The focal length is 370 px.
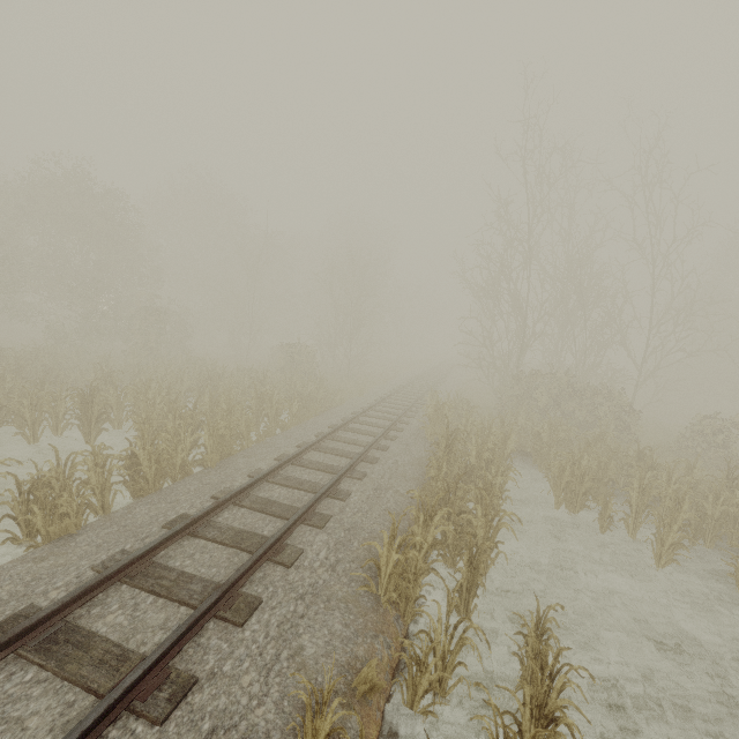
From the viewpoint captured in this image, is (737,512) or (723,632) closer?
(723,632)

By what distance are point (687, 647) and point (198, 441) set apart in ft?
41.2

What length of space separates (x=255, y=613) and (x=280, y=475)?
13.8 feet

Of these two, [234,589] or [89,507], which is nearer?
[234,589]

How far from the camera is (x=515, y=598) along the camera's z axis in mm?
6992

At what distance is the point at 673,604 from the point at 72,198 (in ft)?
100

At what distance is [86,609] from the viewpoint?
4633 millimetres

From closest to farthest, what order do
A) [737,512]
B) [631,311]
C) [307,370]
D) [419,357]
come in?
1. [737,512]
2. [307,370]
3. [419,357]
4. [631,311]

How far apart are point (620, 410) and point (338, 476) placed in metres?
14.9

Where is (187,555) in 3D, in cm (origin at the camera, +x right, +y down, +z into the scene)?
(-286, 294, 582)

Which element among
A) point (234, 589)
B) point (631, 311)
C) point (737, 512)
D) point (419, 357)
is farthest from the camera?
point (631, 311)

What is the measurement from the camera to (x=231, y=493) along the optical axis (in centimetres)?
744

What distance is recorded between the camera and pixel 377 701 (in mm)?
4441

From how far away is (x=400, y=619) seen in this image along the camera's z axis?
5.68m

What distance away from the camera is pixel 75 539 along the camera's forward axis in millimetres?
6156

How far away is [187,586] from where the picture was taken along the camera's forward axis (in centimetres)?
512

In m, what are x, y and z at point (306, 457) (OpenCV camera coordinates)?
(-1.77, 2.48, 10.39)

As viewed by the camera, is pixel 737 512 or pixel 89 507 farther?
pixel 737 512

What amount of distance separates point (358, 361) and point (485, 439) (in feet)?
53.1

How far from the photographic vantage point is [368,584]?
587 cm

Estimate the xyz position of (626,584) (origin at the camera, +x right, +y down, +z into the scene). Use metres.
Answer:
(5.35, 4.48, 7.69)

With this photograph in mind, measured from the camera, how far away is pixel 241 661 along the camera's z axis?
4.20m

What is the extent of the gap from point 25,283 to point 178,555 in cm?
2445
